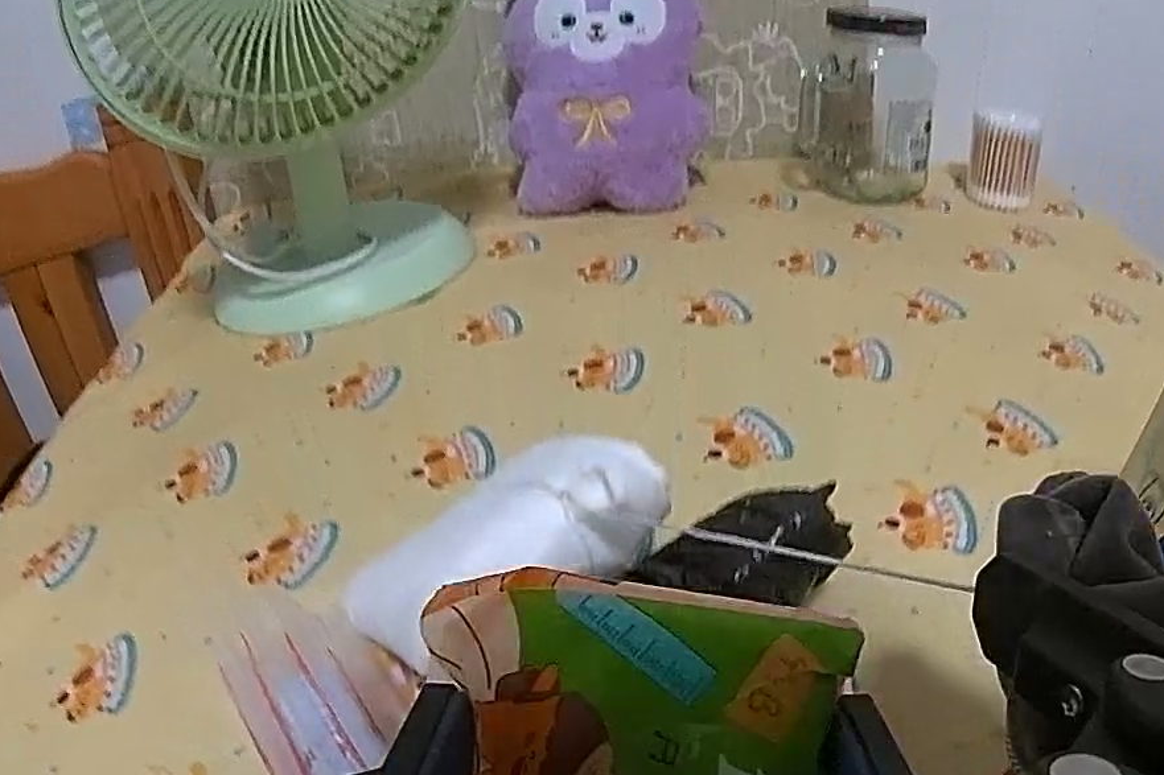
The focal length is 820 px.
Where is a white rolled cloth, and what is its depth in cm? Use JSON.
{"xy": [513, 534], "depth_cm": 21.2}
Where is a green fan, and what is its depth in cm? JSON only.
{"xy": [270, 8], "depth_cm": 28.3}
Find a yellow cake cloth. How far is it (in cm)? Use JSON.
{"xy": [764, 351], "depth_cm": 37.6}
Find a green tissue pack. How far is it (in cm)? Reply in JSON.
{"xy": [670, 759], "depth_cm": 10.9}
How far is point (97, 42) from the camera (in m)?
0.26
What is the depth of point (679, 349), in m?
0.38
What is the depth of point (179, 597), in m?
0.26
